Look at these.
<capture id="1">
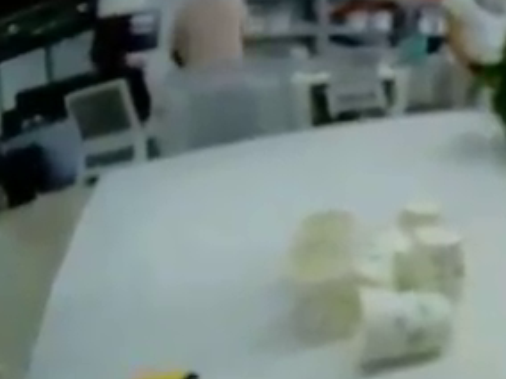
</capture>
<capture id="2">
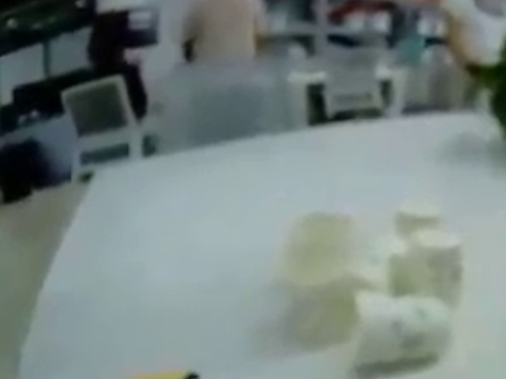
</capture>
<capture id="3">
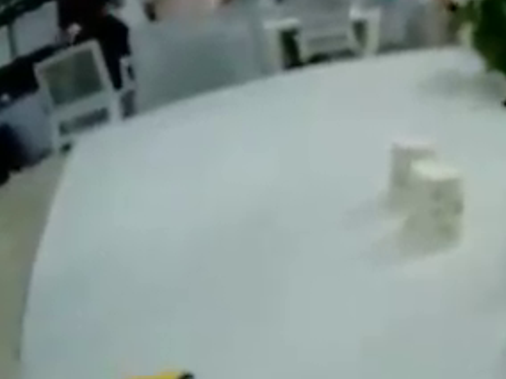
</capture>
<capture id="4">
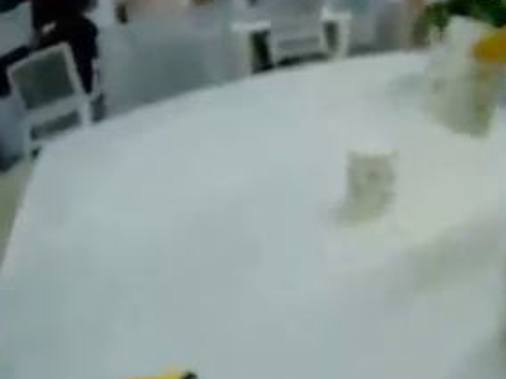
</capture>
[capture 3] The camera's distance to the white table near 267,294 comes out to 368 millimetres.
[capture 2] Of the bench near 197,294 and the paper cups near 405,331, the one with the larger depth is the bench.
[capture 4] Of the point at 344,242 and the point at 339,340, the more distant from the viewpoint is the point at 344,242.
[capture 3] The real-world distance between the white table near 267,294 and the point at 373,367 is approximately 133 millimetres.
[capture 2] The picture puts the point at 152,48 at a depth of 2962 millimetres.
